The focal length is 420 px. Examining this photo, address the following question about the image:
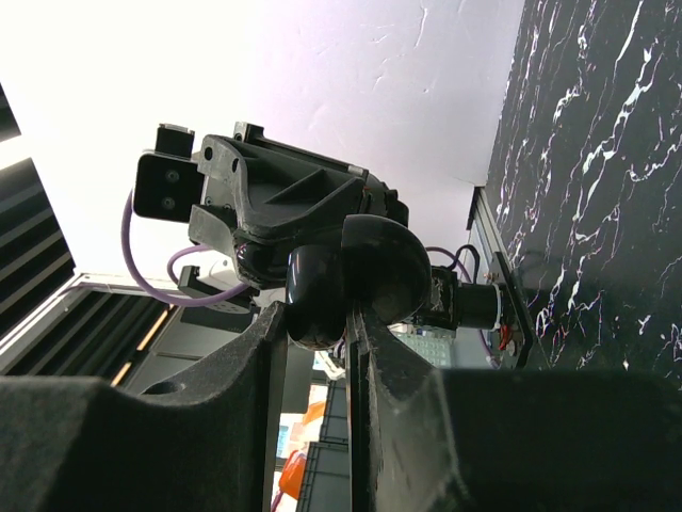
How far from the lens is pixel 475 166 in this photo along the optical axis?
769mm

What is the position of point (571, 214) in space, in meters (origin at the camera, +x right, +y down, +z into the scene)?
(0.216, -0.042, 0.391)

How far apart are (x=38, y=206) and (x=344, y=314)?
2.645 meters

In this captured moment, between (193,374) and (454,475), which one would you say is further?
(193,374)

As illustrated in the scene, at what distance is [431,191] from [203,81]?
466mm

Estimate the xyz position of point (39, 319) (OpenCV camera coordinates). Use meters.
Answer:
(-0.640, 0.126, 0.879)

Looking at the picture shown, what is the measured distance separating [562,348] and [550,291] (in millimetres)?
63

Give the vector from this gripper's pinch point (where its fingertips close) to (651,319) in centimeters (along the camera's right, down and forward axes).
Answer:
(20.4, 2.1, 11.3)

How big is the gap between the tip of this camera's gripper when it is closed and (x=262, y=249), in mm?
30

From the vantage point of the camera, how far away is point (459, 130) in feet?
2.415

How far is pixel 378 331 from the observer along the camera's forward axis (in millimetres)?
110

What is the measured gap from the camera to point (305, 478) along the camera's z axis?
2.286 metres

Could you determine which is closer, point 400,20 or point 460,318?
point 460,318

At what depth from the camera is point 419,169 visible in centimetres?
78.9

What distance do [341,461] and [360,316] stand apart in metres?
2.540

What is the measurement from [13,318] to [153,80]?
6.420 ft

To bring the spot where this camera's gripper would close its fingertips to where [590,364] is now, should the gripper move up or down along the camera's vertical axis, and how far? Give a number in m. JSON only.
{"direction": "down", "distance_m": 0.066}

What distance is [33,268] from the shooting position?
7.204ft

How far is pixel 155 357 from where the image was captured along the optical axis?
3.143m

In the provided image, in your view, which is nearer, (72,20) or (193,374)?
(193,374)

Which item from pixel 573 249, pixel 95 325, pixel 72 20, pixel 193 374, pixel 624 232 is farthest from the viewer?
pixel 95 325

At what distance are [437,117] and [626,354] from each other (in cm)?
54.5

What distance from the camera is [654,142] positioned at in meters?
0.275

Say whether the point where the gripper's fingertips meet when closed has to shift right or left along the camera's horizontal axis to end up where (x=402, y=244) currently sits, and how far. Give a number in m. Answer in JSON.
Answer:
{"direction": "right", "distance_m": 0.028}

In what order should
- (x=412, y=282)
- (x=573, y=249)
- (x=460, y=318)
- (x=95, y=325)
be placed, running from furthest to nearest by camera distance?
(x=95, y=325) > (x=460, y=318) > (x=573, y=249) > (x=412, y=282)

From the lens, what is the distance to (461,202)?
81.4cm

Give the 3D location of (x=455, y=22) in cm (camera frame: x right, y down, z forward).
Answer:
(17.7, -36.8, 64.5)
